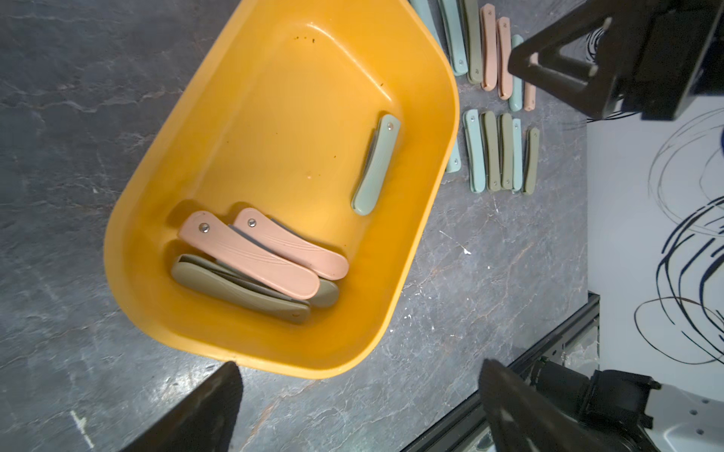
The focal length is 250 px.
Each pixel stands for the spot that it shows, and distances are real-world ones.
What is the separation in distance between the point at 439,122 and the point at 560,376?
0.426 m

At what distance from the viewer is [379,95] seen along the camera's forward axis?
0.246 metres

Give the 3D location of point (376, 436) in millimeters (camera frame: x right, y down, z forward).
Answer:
(18, 205, 265)

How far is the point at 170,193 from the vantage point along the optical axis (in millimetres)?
155

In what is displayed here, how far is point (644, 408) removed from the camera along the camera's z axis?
0.311 metres

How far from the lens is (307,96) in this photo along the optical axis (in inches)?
8.22

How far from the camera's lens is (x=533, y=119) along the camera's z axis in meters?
0.403

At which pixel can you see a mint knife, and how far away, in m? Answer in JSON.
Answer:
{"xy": [375, 164], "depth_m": 0.238}

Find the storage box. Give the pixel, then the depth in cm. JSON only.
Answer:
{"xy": [293, 117], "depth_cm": 20.4}

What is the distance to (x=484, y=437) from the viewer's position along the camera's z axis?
35.8 cm

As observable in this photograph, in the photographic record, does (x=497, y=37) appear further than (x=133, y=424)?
Yes

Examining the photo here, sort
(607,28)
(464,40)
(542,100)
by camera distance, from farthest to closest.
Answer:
(542,100), (464,40), (607,28)

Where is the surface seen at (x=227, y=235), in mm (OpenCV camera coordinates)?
(-88, 4, 169)

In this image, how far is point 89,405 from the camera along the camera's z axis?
0.151m

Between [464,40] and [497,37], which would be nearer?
[464,40]

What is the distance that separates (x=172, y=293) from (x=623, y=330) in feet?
2.715

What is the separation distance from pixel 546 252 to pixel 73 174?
0.583 m

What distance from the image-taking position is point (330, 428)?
0.776 feet

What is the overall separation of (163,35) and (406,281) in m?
0.274
